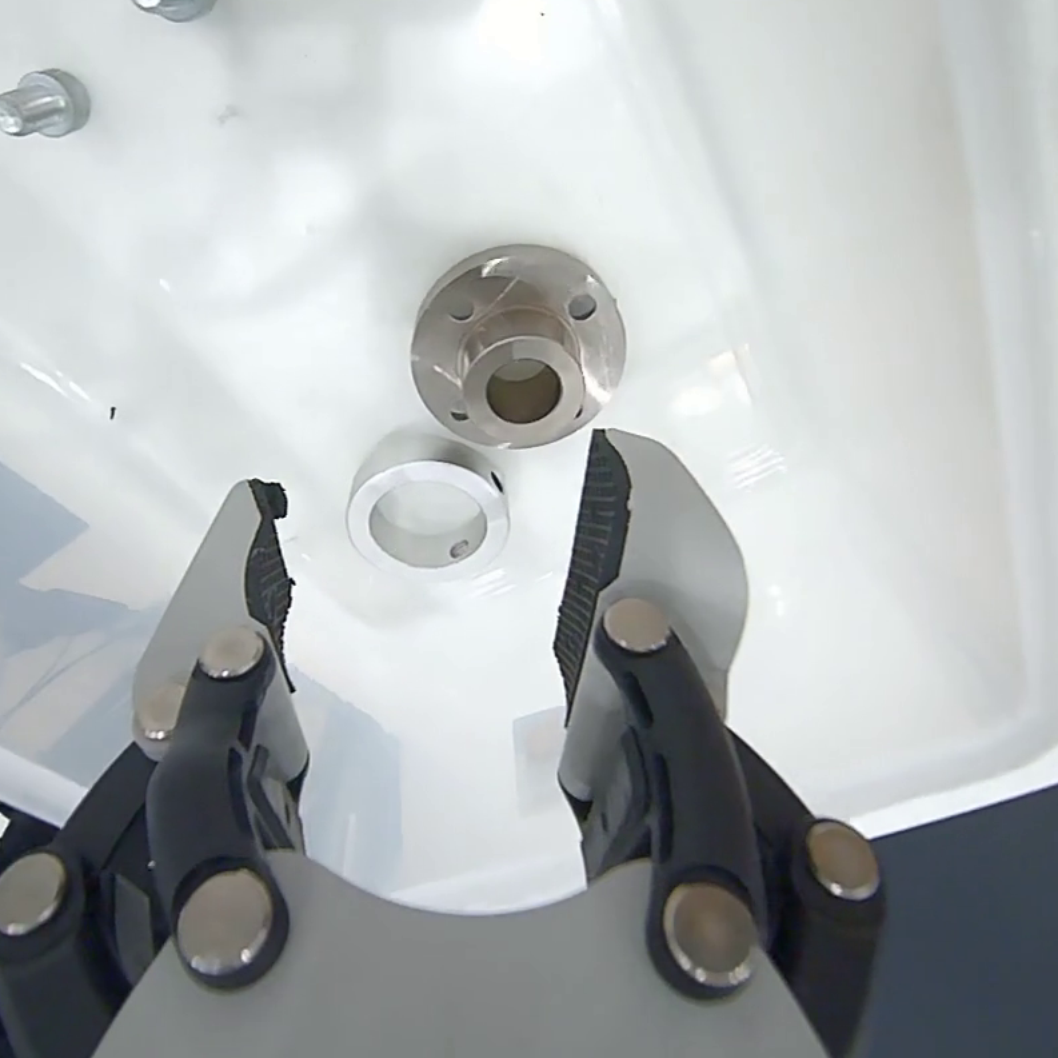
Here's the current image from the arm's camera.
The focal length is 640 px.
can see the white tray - Yes
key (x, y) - Key not visible
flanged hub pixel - <518, 347>
